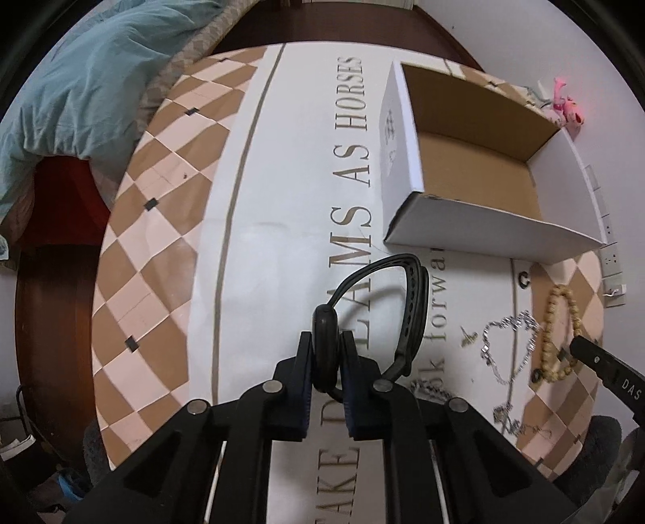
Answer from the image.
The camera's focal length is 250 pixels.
> Depth to point <350, 464>, please. Roughly is fine.
13 centimetres
> What distance separates point <157, 155> from the camera? Roughly is fine.
19 centimetres
> Quick one: how much further out is point <326, 242> than point <251, 437>? Roughly is fine.
12 centimetres
> Say the depth of point <383, 399>. Roughly is fine.
7 centimetres
